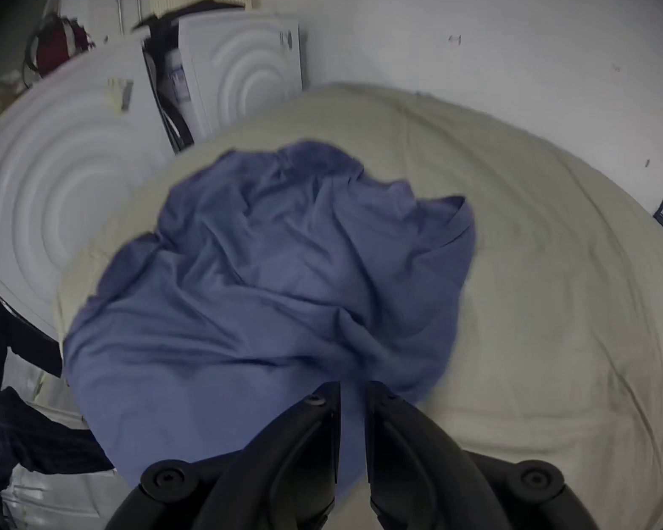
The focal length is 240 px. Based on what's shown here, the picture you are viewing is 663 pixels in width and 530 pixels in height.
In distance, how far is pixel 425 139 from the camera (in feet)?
1.177

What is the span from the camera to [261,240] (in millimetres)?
201

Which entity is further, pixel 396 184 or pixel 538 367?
pixel 396 184

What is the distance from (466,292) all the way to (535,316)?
0.235 feet

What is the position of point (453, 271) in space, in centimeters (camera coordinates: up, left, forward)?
(-0.5, -10.2, 18.4)

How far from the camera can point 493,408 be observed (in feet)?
0.385

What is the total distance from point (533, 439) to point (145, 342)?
0.980 ft

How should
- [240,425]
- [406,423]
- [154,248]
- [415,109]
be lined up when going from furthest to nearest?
[415,109]
[154,248]
[240,425]
[406,423]

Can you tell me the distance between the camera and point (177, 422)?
4.46 inches

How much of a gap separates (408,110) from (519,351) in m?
0.546

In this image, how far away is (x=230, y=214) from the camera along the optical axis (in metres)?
0.216

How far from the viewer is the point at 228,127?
1.415 feet

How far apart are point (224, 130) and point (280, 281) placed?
0.426m

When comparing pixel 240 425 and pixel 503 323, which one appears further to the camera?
pixel 503 323

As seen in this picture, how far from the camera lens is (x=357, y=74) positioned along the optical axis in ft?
2.685

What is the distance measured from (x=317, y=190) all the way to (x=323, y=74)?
3.335ft

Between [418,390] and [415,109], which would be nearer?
[418,390]

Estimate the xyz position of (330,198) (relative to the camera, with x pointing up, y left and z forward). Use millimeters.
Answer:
(65, 2, 230)

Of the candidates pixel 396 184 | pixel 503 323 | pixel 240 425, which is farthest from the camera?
pixel 396 184

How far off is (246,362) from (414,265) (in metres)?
0.143

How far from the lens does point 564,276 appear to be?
17.8 centimetres

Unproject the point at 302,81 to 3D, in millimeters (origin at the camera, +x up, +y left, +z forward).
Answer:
(882, 155, 941)

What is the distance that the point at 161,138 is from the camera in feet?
1.517
